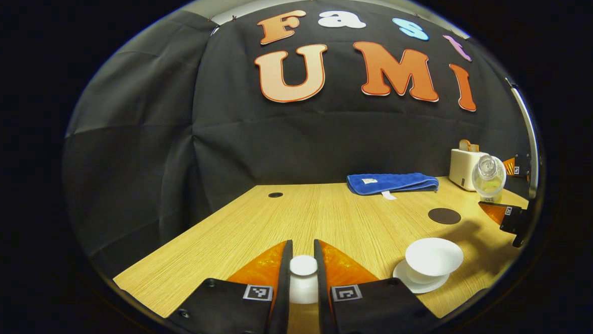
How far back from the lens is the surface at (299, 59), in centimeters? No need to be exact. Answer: 51 cm
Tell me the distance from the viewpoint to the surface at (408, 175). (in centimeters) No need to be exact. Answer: 52 cm
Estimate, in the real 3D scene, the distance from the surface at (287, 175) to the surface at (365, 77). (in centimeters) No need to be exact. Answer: 56 cm
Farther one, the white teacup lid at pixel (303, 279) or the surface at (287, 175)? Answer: The surface at (287, 175)
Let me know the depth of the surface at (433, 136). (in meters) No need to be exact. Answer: 0.48 m
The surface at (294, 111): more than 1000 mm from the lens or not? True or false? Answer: False
